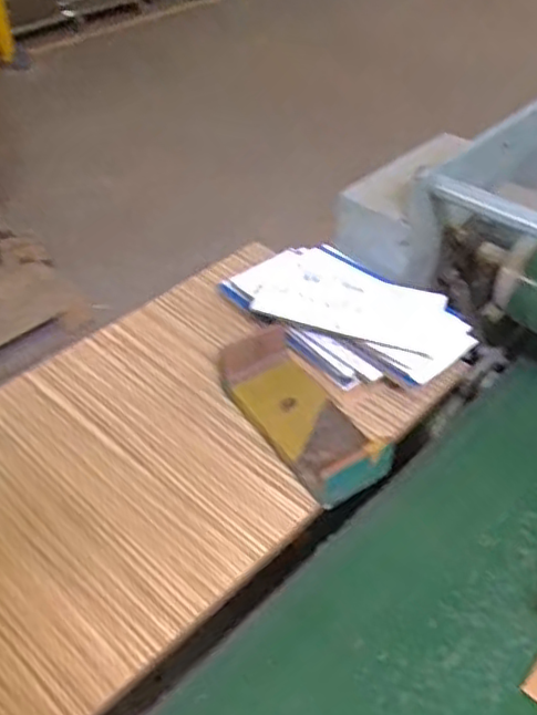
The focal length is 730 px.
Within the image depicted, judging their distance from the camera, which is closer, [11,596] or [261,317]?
[11,596]

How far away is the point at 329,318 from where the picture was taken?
969mm

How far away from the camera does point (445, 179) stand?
97.9 centimetres

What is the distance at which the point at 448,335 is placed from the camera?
964 mm

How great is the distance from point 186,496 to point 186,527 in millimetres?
42

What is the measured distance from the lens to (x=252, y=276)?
3.639 ft

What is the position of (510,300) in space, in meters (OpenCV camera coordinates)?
(0.347, -0.082, 1.035)

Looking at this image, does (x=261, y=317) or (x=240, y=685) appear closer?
(x=240, y=685)

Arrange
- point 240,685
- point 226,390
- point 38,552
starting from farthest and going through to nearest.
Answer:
point 226,390 > point 38,552 > point 240,685

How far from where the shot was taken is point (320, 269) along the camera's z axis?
3.435ft

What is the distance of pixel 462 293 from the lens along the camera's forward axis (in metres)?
1.104

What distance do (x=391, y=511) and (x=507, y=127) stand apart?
58.2 centimetres

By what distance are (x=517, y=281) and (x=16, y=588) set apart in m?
0.740

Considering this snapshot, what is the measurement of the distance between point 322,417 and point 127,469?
9.76 inches

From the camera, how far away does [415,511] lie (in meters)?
0.905

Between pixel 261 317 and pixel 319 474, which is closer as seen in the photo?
pixel 319 474

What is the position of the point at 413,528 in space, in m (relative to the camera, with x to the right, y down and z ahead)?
(0.175, 0.206, 0.888)

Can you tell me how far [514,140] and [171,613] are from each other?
820 mm

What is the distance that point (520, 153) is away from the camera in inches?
44.05

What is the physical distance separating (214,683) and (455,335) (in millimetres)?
516

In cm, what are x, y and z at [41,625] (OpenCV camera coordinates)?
(-22.9, 27.1, 75.5)

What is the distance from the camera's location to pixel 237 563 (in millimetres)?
806

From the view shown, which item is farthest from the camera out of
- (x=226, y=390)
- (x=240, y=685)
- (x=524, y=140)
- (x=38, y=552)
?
(x=524, y=140)
